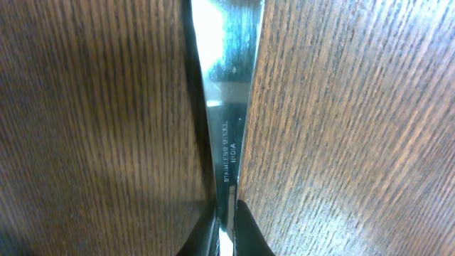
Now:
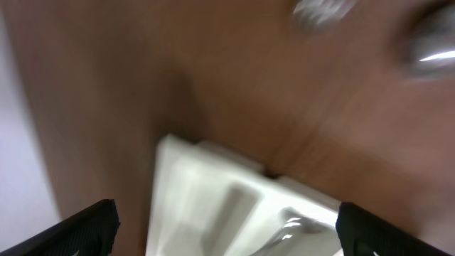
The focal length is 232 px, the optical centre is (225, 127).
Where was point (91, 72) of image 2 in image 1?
out of view
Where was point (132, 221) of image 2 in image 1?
out of view
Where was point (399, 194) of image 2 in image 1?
out of view
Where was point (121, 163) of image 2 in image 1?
out of view
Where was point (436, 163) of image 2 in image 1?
out of view
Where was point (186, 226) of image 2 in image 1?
out of view
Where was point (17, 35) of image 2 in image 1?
out of view
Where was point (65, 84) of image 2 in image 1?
out of view
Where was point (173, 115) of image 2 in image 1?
out of view
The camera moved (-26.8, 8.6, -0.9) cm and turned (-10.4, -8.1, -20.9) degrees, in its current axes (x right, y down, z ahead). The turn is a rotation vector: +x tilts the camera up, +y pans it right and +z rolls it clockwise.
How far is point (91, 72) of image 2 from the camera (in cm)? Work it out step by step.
In image 1: out of view, so can't triangulate
Depth ≈ 29.0 cm
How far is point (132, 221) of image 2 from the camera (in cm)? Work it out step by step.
In image 1: out of view, so can't triangulate
Depth ≈ 47.3 cm
